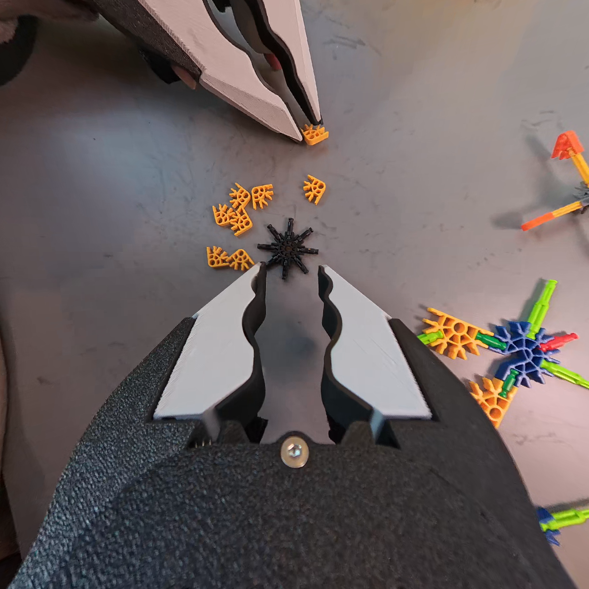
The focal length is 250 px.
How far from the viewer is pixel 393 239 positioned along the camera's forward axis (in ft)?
0.53

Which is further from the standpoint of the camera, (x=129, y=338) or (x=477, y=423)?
(x=129, y=338)

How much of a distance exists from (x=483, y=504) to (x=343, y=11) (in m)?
0.26

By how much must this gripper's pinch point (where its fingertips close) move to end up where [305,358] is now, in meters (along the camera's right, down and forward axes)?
(0.007, 0.057, 0.011)

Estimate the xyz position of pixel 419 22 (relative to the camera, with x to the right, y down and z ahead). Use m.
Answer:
(0.082, -0.178, 0.162)

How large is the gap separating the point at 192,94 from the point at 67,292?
17.2 cm

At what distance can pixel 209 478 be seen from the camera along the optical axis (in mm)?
48

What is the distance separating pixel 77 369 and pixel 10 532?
0.14 m

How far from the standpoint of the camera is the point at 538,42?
6.05 inches

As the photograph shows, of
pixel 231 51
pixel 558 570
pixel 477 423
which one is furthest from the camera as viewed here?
pixel 231 51

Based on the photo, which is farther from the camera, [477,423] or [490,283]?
[490,283]

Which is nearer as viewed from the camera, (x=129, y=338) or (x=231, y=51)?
(x=231, y=51)

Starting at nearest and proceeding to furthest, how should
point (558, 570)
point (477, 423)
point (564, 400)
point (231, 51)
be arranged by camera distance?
1. point (558, 570)
2. point (477, 423)
3. point (231, 51)
4. point (564, 400)

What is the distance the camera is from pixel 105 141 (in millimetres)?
185

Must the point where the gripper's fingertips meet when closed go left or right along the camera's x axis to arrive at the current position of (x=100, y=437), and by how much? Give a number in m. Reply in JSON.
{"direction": "left", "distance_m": 0.046}

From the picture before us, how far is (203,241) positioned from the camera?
17.4 centimetres

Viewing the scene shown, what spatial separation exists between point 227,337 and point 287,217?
107mm

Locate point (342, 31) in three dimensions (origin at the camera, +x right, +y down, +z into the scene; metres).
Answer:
(0.032, -0.179, 0.168)

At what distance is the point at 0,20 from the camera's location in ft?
0.57

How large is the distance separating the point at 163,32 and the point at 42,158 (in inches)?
6.14

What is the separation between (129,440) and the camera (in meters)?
0.06

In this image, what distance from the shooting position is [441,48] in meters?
0.16

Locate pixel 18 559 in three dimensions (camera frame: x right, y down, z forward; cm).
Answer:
(-20.5, 19.7, 18.4)

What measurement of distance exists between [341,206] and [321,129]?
51 mm

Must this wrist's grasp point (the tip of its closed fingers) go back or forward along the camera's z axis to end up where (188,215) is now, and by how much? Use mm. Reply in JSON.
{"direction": "forward", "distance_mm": 23}

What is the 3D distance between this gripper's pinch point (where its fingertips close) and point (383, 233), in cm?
6.4

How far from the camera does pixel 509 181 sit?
15.3 centimetres
